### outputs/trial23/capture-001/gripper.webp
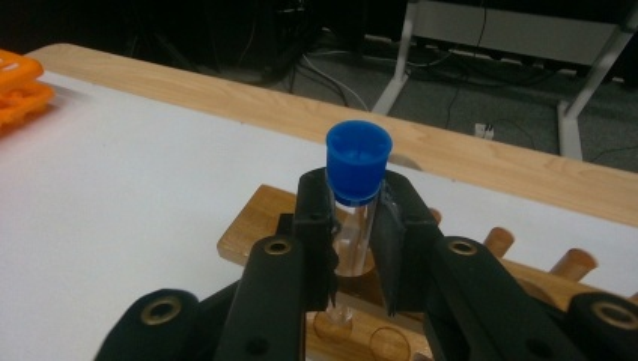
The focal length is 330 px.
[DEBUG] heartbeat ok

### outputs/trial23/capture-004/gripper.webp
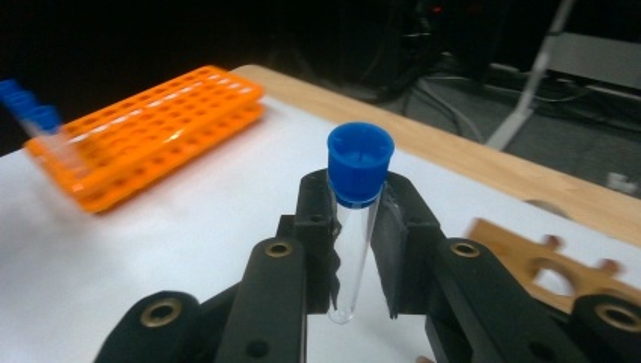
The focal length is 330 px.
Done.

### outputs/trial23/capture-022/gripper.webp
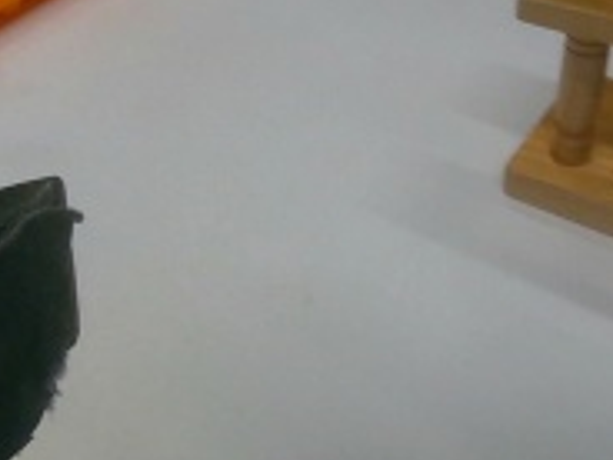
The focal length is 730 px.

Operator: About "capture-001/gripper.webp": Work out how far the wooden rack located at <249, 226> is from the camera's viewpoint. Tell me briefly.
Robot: Roughly 12.6 cm.
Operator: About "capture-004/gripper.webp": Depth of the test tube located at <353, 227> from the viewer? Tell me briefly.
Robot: Approximately 8.7 cm.
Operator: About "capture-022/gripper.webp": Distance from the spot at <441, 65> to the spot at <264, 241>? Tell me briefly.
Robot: 12.5 cm
